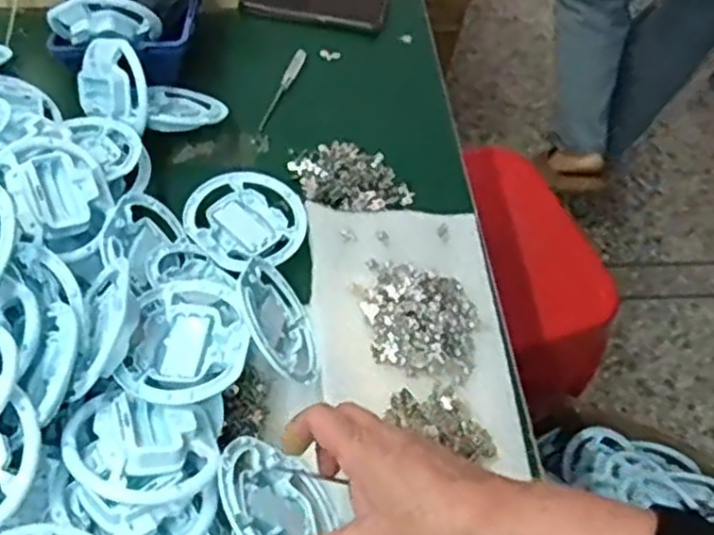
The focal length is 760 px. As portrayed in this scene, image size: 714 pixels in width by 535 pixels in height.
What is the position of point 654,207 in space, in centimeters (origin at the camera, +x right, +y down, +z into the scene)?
(70.9, -14.5, 198.0)

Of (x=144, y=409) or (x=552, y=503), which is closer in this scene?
(x=552, y=503)

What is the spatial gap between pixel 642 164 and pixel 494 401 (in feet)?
5.170

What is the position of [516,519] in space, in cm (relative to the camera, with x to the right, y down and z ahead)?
(8.0, 12.9, 40.3)

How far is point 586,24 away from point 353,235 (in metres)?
1.105

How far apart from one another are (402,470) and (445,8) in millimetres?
1270

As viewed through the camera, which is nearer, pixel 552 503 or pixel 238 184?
pixel 552 503

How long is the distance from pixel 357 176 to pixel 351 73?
17.7 centimetres

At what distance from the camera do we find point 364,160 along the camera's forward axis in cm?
75.6

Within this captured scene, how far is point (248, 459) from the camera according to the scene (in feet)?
1.685

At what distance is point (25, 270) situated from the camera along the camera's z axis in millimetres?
527

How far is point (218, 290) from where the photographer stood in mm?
562

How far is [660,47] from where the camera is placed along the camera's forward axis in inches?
77.97

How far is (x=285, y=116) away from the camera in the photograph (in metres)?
0.815

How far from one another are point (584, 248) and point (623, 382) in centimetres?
69.3

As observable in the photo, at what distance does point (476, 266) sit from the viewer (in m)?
0.704

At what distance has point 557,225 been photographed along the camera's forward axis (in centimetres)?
107.9

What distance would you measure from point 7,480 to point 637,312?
62.54 inches

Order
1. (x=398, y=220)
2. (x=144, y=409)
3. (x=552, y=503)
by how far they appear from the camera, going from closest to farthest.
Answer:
(x=552, y=503) → (x=144, y=409) → (x=398, y=220)

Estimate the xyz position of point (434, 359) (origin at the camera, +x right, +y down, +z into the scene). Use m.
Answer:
(0.061, 0.076, 0.636)

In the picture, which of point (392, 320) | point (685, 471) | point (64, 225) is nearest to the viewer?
point (64, 225)

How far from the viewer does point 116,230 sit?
23.19 inches
